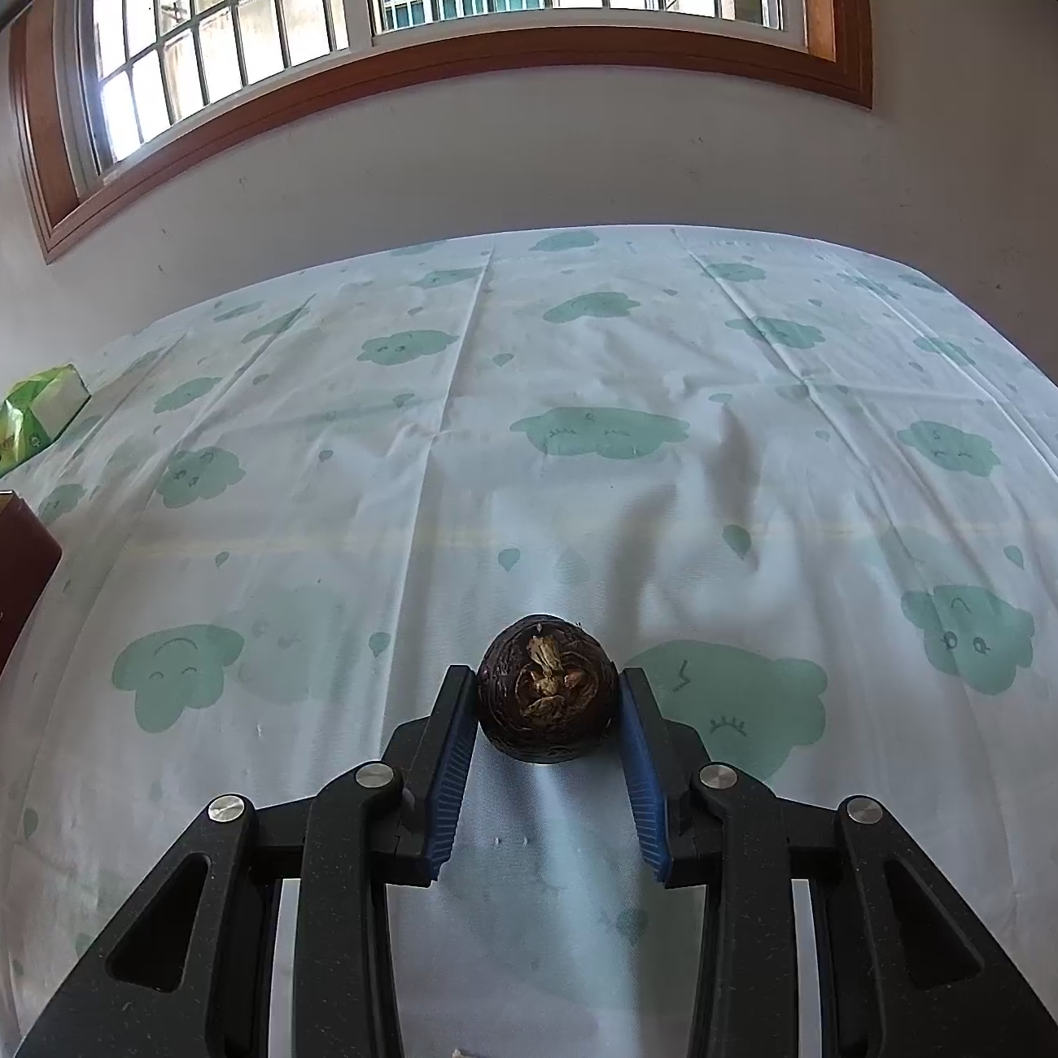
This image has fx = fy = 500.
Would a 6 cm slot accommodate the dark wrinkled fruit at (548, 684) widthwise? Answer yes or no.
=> yes
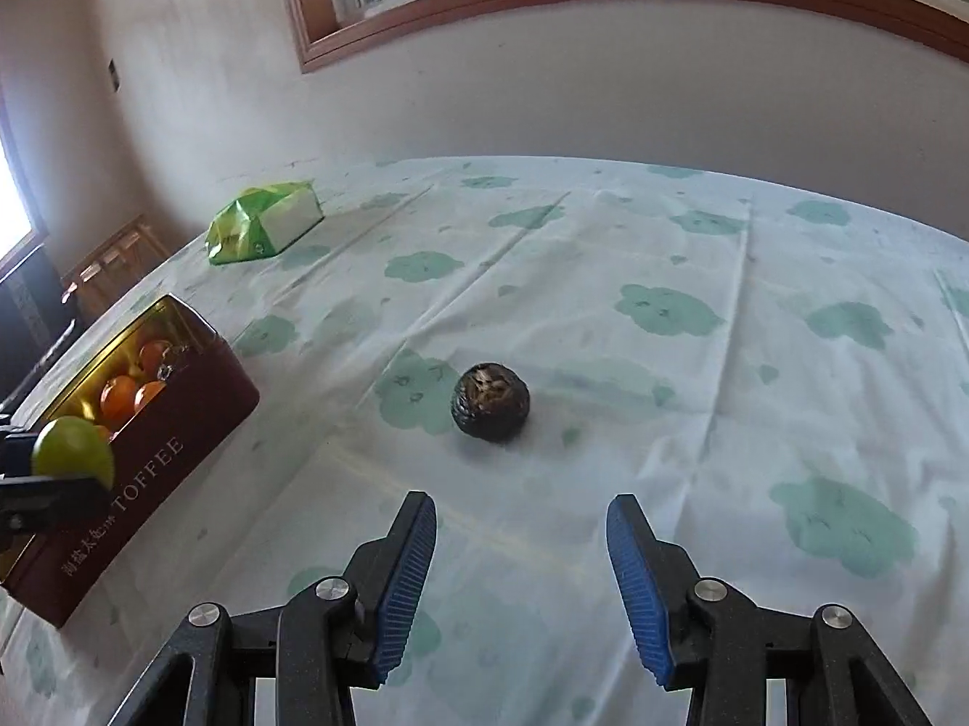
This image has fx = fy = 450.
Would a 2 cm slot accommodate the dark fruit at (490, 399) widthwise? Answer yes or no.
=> no
